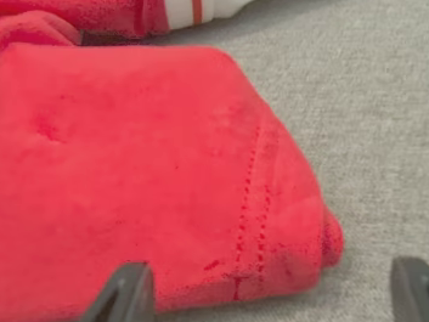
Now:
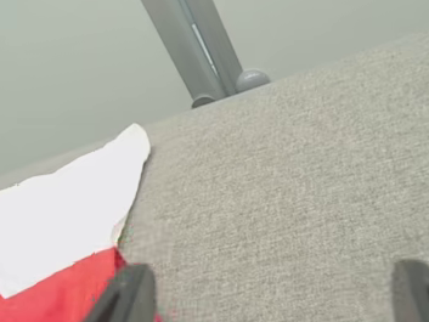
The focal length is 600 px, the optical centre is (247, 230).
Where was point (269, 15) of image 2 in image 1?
out of view
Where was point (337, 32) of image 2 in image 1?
out of view
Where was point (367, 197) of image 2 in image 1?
out of view
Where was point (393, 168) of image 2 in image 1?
out of view
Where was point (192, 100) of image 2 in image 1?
out of view
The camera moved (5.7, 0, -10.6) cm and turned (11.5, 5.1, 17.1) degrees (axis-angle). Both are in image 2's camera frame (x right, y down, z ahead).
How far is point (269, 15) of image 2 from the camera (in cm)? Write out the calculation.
Same point in image 1: out of view, so can't triangulate
Estimated depth: about 67.1 cm
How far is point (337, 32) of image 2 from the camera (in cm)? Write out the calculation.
Same point in image 1: out of view, so can't triangulate
Estimated depth: about 67.8 cm
